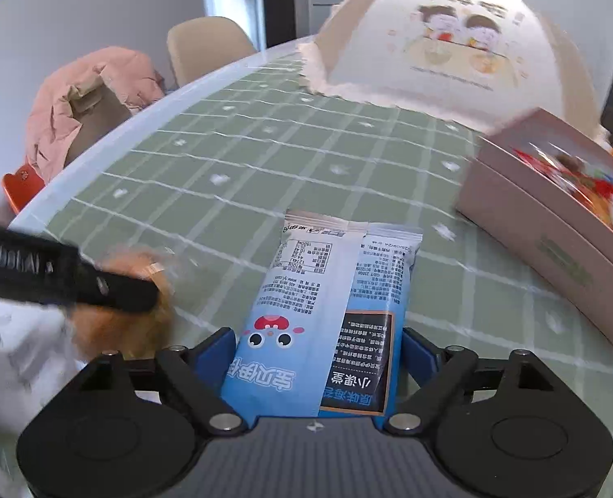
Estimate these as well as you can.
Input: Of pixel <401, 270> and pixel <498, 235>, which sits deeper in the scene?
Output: Pixel <498, 235>
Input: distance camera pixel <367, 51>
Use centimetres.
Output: About 37.0 cm
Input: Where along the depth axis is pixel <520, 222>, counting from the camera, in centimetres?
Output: About 17.7 cm
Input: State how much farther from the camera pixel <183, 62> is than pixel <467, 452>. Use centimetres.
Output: About 75.6 cm
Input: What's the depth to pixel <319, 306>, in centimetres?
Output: About 11.9 cm
